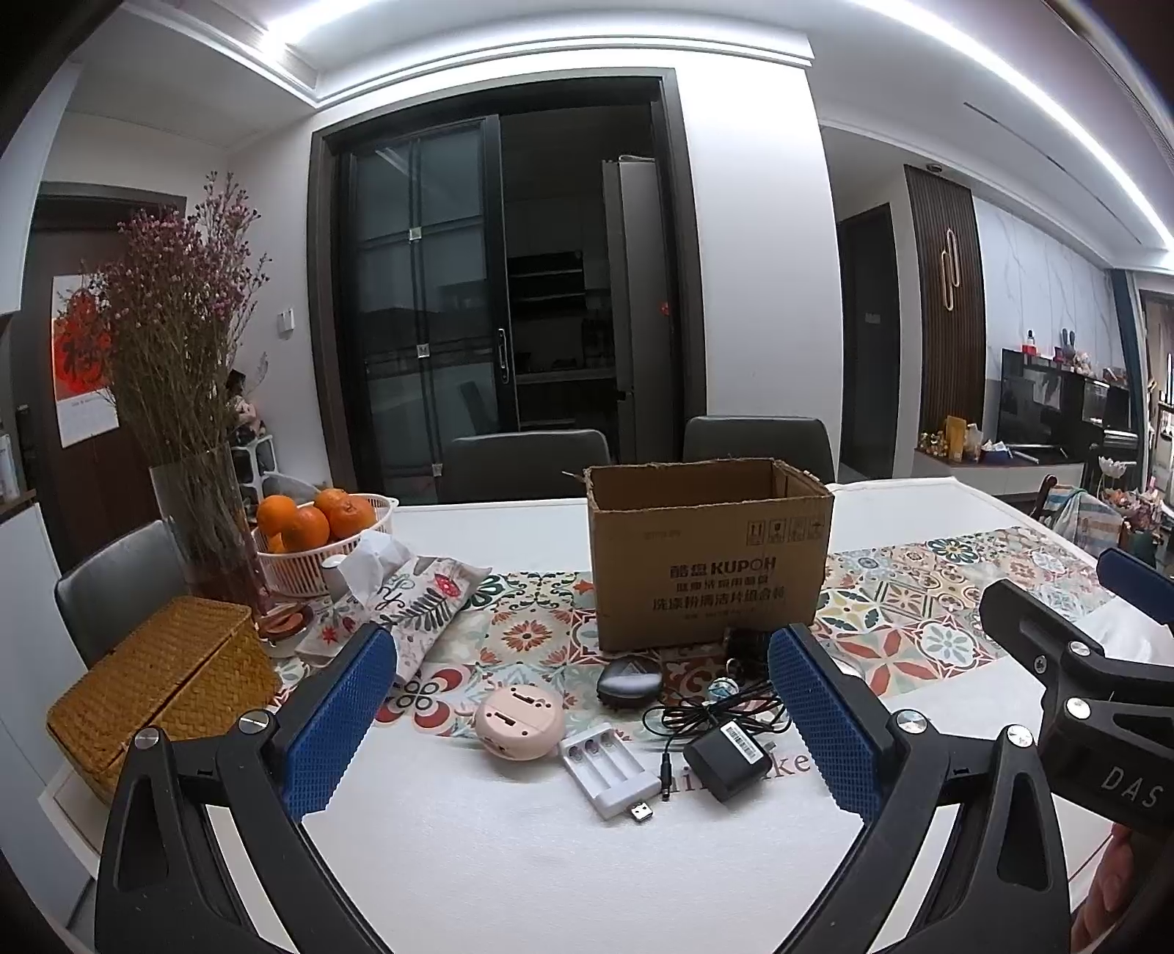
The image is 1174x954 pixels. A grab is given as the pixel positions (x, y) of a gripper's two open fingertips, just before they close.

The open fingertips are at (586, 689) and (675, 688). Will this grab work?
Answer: Yes

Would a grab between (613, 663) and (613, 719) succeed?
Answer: No

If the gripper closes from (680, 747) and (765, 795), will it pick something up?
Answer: Yes

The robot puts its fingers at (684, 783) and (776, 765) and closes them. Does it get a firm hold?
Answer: Yes

